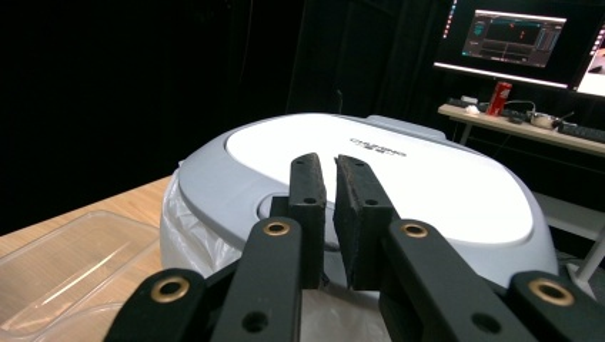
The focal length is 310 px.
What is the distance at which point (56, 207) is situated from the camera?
42.76 inches

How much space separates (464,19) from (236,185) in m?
1.768

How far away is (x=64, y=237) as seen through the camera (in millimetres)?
448

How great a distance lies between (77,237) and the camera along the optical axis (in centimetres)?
45.1

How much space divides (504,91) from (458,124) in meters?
0.543

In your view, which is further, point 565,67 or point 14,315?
point 565,67

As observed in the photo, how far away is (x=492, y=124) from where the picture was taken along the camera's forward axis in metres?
1.243

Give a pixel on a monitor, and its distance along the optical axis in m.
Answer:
(515, 37), 1.430 m

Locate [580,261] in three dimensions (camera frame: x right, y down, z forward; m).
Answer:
(1.480, 0.483, 1.640)

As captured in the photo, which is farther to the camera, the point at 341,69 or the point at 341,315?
the point at 341,69

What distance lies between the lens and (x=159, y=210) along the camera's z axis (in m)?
0.539

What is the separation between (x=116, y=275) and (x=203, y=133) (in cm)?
122.2

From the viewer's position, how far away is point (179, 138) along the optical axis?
144.1cm

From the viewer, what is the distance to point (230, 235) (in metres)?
0.098

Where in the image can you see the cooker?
(430, 187)

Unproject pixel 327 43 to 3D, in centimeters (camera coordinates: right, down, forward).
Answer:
(11.9, -59.3, 143.9)

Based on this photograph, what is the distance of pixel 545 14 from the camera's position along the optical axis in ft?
4.464

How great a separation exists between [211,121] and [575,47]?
1.682 meters

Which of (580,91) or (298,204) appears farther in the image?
(580,91)
